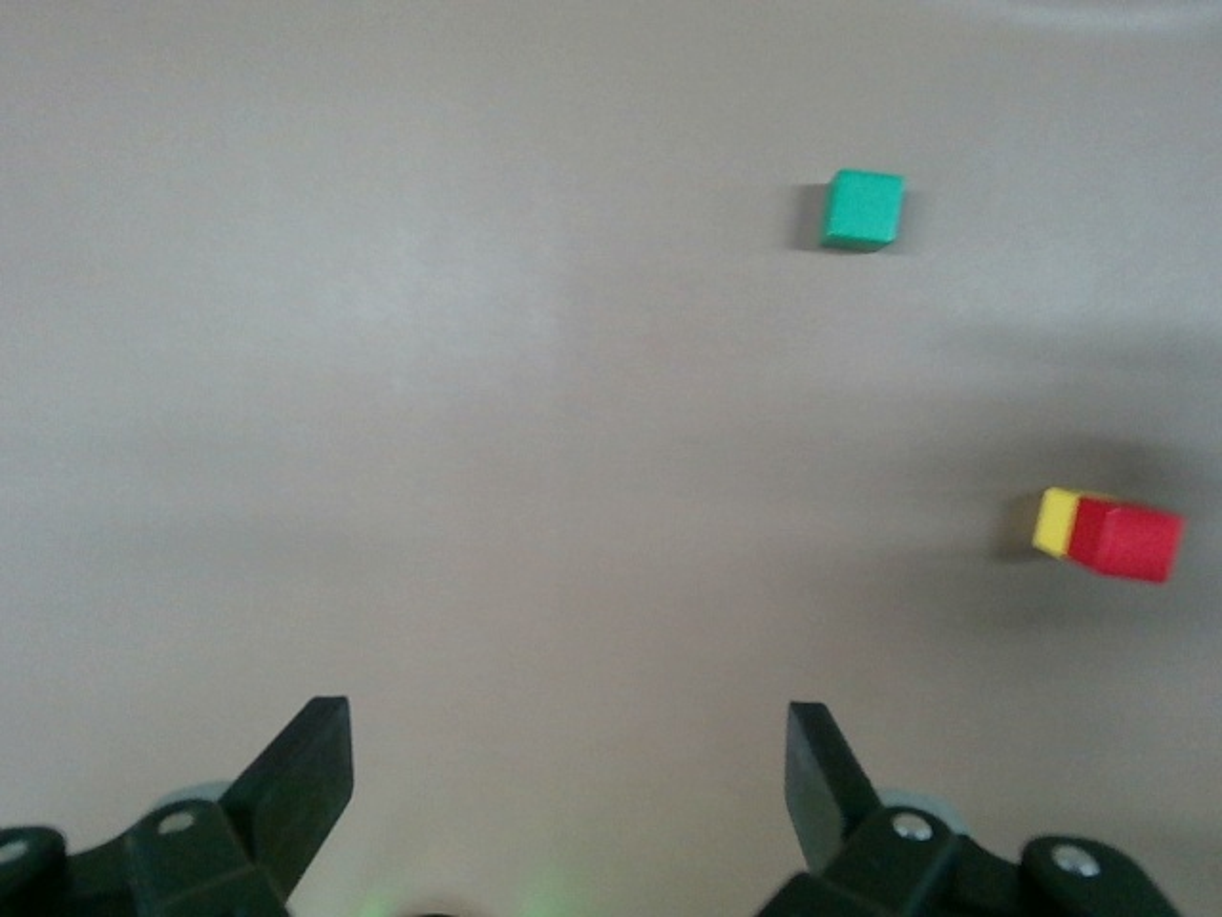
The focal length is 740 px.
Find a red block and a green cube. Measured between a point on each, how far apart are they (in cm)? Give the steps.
Red block: pixel (1121, 539), depth ≈ 52.2 cm
Green cube: pixel (863, 209), depth ≈ 54.9 cm
Difference in the image plane ≈ 30.0 cm
Depth difference = 54.9 - 52.2 = 2.7 cm
Straight-line distance = √(difference in the image plane² + depth difference²) = √(30.0² + 2.7²) = 30.1 cm
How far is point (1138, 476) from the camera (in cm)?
60.5
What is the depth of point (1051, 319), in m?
0.594
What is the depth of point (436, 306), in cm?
64.1
